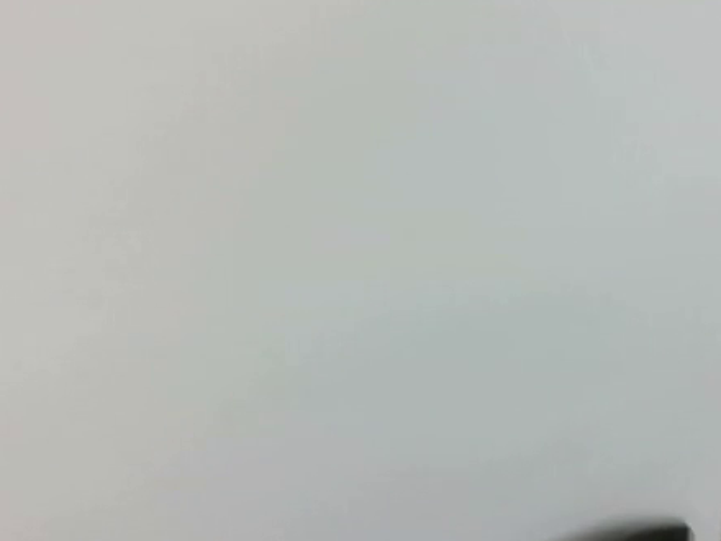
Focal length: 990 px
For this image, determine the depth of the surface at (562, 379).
It's 20.8 inches away.

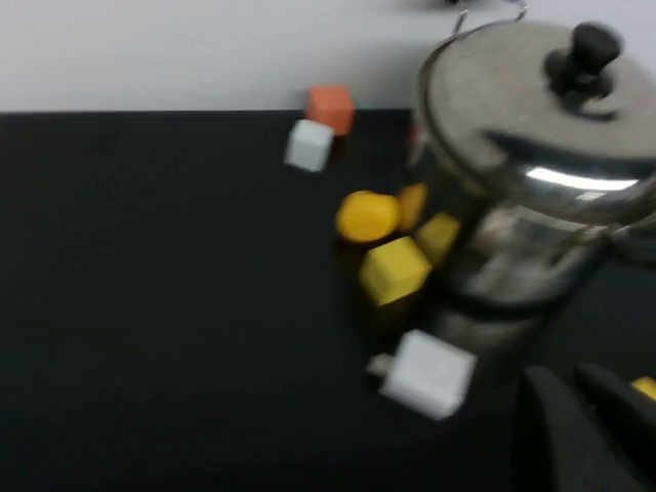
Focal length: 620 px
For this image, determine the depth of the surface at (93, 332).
It's 16.9 inches away.

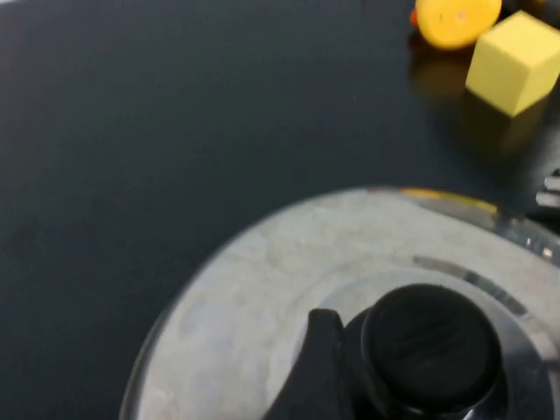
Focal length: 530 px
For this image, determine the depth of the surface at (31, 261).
It's 9.3 inches away.

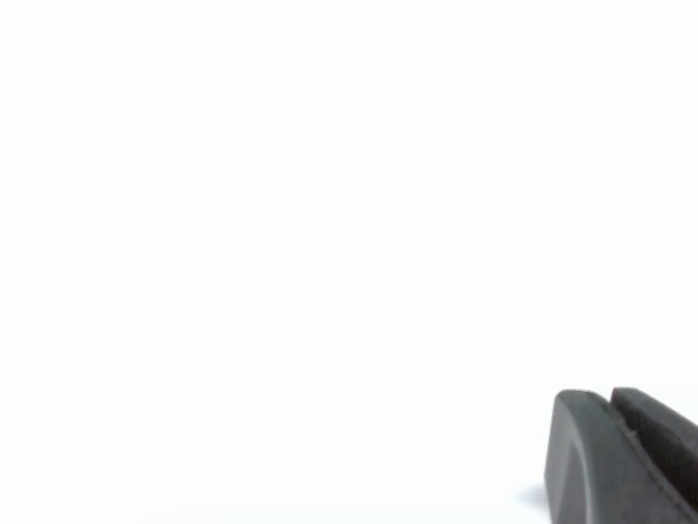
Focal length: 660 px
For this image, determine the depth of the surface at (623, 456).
It's 3.4 inches away.

